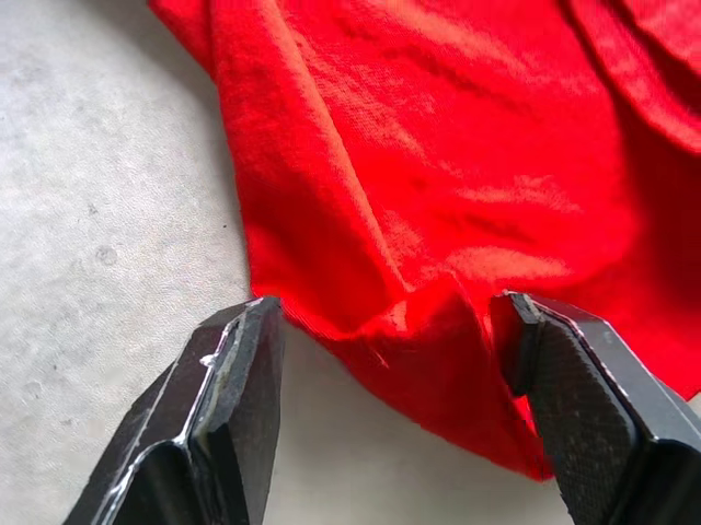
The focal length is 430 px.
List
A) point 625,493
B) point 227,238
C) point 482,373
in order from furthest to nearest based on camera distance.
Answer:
point 227,238, point 482,373, point 625,493

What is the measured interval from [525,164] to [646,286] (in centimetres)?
5.0

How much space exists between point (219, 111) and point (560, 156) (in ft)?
0.33

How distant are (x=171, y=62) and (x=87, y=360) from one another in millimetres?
88

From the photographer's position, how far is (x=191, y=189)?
0.399 ft

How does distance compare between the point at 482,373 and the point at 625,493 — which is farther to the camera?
the point at 482,373

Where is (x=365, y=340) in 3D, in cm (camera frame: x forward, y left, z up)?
(10.6, -0.4, -2.0)

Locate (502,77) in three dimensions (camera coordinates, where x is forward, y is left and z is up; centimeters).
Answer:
(12.3, -4.4, 5.3)

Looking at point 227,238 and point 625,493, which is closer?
point 625,493

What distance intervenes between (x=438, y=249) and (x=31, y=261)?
0.375ft

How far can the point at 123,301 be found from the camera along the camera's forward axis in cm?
12.0

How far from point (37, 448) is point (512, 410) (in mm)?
125

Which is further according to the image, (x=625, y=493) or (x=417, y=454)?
(x=417, y=454)

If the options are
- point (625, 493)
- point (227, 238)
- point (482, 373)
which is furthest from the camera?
point (227, 238)

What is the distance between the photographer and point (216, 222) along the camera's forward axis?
121 millimetres

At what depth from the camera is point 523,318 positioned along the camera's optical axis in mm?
86

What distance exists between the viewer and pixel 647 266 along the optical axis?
0.12 m

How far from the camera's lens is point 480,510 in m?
0.11

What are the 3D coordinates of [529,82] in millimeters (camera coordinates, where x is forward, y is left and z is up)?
(124, -52, 52)

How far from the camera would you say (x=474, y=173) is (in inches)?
4.84

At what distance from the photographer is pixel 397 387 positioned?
0.362 feet

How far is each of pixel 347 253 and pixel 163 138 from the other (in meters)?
0.06

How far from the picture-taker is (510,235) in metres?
0.12
